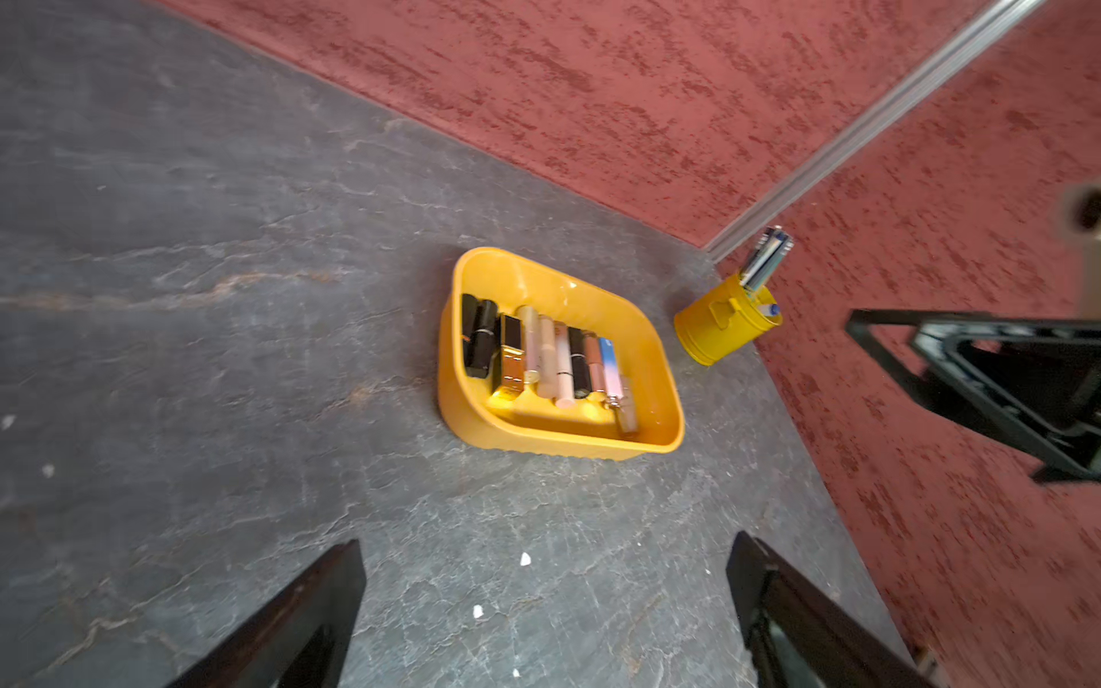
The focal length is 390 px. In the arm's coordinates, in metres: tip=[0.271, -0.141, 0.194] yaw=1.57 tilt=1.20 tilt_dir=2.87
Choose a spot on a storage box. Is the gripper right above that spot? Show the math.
Storage box: at (563, 297)
Spot straight below the gripper: (357, 615)
Error right in the image ≈ 0.121 m
Error up in the image ≈ 0.260 m
Image right, in the arm's axes = (cos(yaw), sin(yaw)) = (cos(1.57), sin(1.57)) = (0.001, 1.000)
Image up, in the arm's axes = (-sin(yaw), cos(yaw)) = (-1.000, 0.001)
Move = error right × image right + error up × image up = 0.121 × (0.001, 1.000) + 0.260 × (-1.000, 0.001) = (-0.260, 0.121) m
Goal = tip + move = (0.271, -0.141) + (-0.260, 0.121) = (0.011, -0.020) m
Distance to move = √((-0.260)² + 0.121²) = 0.287 m
Lined up (within 0.02 m)? 0.287 ≥ 0.02, so no
